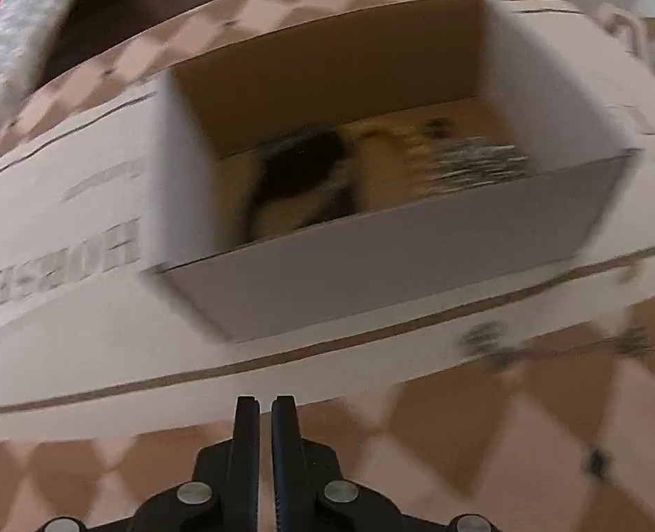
### What's the depth to the surface at (409, 478) (cm)? Round it. Leave out the unit.
15

### What's the depth to the surface at (89, 74) (cm)? Round it. Leave out the unit.
34

### What's the depth to the surface at (19, 144) (cm)? Round it. Leave out the unit.
31

### What's the depth to the surface at (94, 309) (cm)? Round it. Leave out the unit.
21

